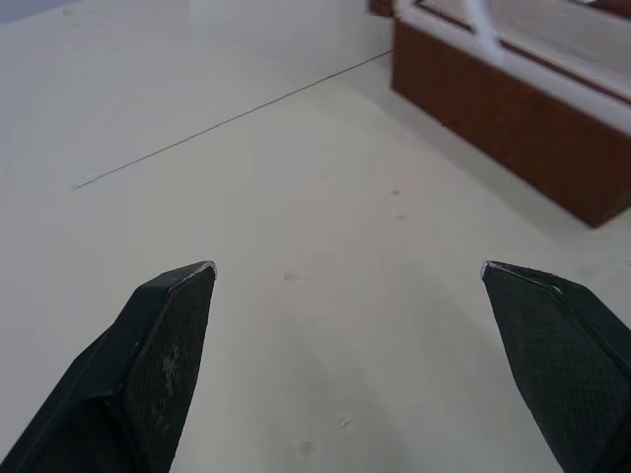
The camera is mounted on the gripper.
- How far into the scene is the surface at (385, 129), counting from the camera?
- 0.274 meters
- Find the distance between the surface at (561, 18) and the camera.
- 0.226 meters
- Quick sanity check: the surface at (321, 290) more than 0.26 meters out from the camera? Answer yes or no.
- no
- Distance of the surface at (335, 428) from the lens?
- 0.150 meters
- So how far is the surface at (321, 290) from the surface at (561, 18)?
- 0.211 meters
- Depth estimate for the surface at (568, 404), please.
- 0.069 meters
